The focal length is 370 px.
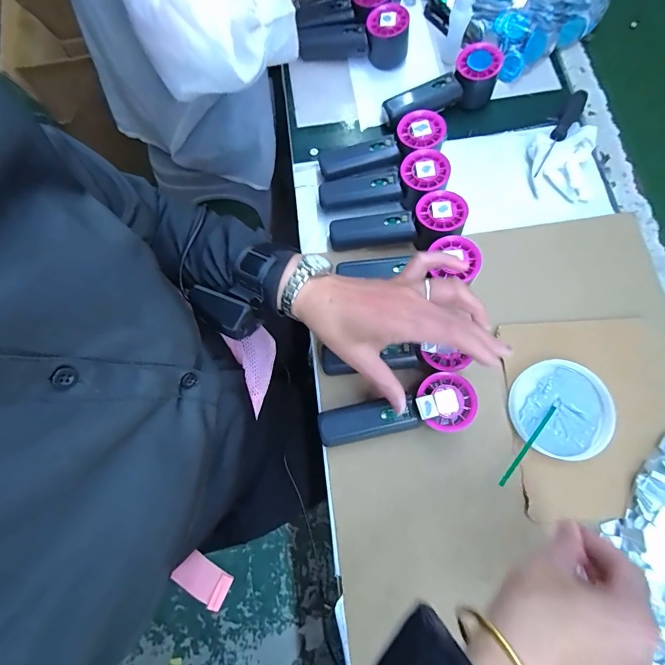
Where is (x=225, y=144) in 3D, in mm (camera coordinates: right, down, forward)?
(-211, -372, 725)

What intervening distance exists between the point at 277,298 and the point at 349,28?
451 millimetres

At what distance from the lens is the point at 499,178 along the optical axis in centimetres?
51.3

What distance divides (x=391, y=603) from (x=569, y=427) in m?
0.26

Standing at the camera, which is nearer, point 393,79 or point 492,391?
point 492,391

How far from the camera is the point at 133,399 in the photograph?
20.6cm

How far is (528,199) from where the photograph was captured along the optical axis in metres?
0.50

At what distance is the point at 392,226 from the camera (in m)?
0.43

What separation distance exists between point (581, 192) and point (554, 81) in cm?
19.4

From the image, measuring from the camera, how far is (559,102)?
1.680 ft

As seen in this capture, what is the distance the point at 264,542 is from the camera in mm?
1026

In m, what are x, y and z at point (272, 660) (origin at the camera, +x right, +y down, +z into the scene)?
(-0.156, 0.854, 0.954)

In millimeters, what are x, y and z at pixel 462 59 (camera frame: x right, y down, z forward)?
(168, -353, 474)

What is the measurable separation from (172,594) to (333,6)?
52.59 inches

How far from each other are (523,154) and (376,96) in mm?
231

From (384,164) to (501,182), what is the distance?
0.18 m

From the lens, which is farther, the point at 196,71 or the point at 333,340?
the point at 196,71

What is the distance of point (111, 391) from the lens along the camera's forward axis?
197mm

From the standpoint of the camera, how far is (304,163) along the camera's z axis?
1.626ft

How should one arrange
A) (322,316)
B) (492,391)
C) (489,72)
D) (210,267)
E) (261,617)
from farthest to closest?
1. (261,617)
2. (489,72)
3. (492,391)
4. (210,267)
5. (322,316)

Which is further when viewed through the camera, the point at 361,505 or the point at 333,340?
the point at 361,505

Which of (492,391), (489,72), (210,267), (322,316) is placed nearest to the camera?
(322,316)

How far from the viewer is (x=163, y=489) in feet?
0.67
